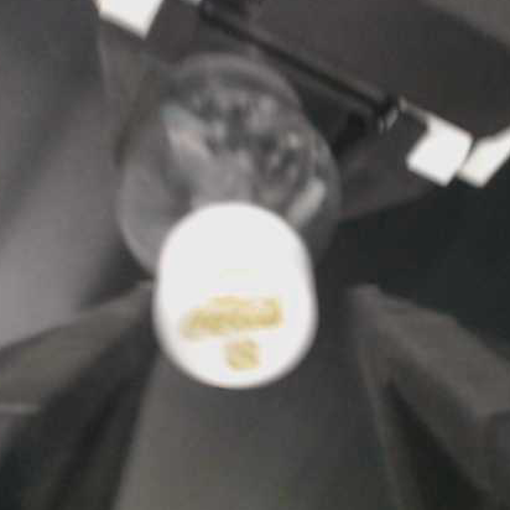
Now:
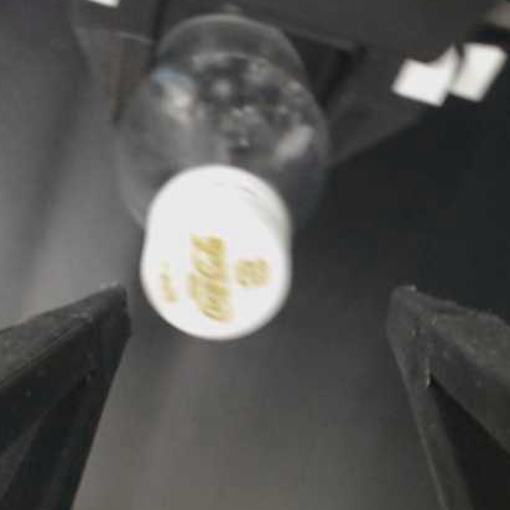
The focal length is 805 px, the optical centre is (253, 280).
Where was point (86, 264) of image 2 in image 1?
[40, 276]
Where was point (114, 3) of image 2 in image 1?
[144, 31]
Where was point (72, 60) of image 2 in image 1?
[66, 71]
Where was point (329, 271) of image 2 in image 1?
hidden
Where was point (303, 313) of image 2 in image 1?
hidden
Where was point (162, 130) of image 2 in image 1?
[178, 158]
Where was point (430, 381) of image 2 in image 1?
on the gripper
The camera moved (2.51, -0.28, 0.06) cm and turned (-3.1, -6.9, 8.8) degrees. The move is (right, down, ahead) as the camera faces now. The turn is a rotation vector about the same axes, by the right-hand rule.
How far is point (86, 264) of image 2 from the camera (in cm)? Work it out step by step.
Match in image 1: (40, 276)
Lens distortion: small
With the camera's turn undone = (40, 276) rotated by (3.1, 6.9, -8.8) degrees = (139, 258)
Shift in x = 139 - 86 = 53 px
Pixels from centre = 139 - 253 = -114 px
Depth = (focal length * move right - pixels from centre * move ahead) / shift = (805 * 2.51 - (-114) * 0.06) / 53 = (2020.55 - (-6.84)) / 53 = 2027.39 / 53 = 38.3 cm
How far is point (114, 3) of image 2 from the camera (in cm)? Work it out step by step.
Match in image 1: (144, 31)
Lens distortion: small
With the camera's turn undone = (144, 31) rotated by (3.1, 6.9, -8.8) degrees = (200, -2)
Shift in x = 200 - 114 = 86 px
Pixels from centre = 200 - 253 = -53 px
Depth = (focal length * move right - pixels from centre * move ahead) / shift = (805 * 2.51 - (-53) * 0.06) / 86 = (2020.55 - (-3.18)) / 86 = 2023.73 / 86 = 23.5 cm
